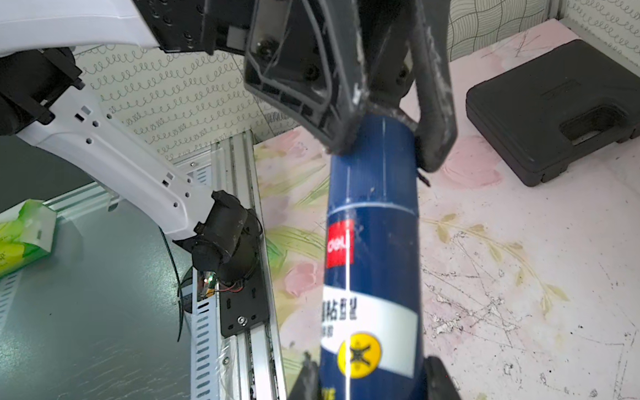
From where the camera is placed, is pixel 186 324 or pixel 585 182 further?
pixel 186 324

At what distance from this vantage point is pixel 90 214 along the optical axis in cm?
81.7

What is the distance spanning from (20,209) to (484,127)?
0.861m

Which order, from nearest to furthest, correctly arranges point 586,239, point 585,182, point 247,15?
point 247,15 → point 586,239 → point 585,182

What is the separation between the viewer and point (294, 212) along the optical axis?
0.660m

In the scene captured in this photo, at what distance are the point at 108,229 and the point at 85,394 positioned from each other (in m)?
0.285

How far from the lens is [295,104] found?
0.127 m

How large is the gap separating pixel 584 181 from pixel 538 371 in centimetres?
27.2

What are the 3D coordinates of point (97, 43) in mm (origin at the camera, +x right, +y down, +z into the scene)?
(-154, -104, 276)

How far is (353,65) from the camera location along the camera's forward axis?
0.300 feet

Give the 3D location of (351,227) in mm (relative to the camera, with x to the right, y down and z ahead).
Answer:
(8, 6, 88)

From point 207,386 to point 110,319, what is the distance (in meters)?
0.221

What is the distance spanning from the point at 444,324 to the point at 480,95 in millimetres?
346

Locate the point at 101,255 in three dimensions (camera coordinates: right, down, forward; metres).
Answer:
(-0.391, 0.091, 0.740)

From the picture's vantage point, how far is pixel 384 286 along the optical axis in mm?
81

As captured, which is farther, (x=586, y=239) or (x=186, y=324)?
(x=186, y=324)

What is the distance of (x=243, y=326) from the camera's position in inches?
22.10

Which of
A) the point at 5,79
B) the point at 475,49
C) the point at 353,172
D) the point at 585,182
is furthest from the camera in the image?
the point at 475,49

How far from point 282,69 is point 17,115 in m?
0.333

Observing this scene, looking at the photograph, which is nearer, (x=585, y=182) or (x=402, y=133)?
(x=402, y=133)

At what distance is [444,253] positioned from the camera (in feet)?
1.731

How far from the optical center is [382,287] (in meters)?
0.081

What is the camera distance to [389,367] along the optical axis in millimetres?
76
